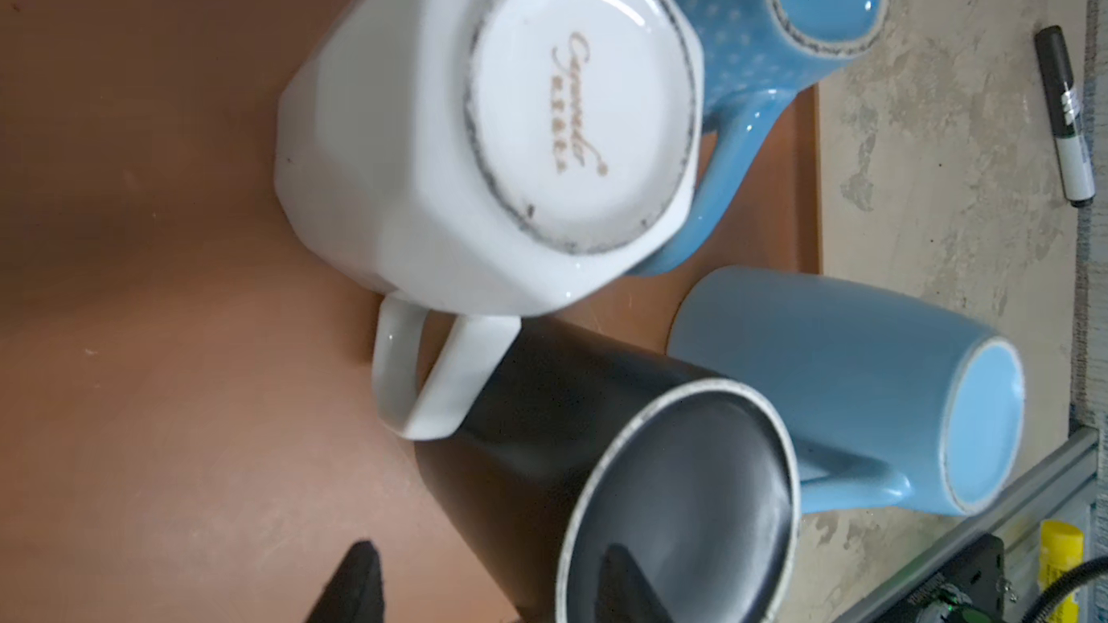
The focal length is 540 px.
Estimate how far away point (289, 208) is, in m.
0.16
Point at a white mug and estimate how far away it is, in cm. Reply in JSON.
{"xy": [486, 133], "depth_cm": 8.3}
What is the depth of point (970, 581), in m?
0.40
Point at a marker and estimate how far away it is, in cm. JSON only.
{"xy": [1065, 109], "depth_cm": 40.8}
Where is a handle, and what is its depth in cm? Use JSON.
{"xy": [422, 414], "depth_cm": 14.1}
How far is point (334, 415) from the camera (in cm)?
18.6
